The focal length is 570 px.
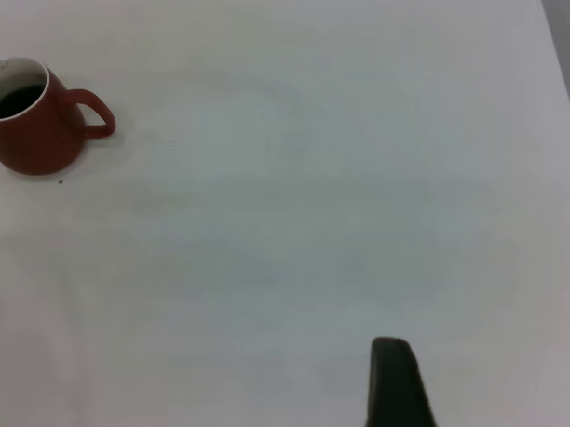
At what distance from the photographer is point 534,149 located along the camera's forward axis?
1.872ft

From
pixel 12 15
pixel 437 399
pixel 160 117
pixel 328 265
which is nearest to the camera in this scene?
pixel 437 399

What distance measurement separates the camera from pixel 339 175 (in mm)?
562

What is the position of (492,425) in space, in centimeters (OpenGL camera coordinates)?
(16.0, -16.4, -44.0)

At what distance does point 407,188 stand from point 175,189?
22.7cm

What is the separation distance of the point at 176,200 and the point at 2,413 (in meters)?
0.233

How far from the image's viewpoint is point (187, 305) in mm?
497

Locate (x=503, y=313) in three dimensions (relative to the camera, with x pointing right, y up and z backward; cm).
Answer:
(18.6, -8.6, -48.5)

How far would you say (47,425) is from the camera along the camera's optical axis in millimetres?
449

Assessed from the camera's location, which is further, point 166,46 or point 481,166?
point 166,46

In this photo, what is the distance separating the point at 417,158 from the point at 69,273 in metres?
0.350

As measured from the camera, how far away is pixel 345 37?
65.7cm

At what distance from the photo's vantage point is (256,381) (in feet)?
1.515

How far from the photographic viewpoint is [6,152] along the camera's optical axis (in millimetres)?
537

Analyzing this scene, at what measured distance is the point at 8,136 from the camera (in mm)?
517

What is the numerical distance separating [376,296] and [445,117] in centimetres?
21.6

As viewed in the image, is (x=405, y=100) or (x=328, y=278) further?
(x=405, y=100)

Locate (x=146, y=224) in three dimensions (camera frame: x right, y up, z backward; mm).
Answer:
(-132, -11, -540)

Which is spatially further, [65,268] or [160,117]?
[160,117]

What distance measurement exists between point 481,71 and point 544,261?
23.0 centimetres

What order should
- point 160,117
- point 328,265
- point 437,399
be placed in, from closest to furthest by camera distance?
point 437,399, point 328,265, point 160,117

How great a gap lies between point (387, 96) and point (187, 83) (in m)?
0.219

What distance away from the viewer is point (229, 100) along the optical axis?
614 mm
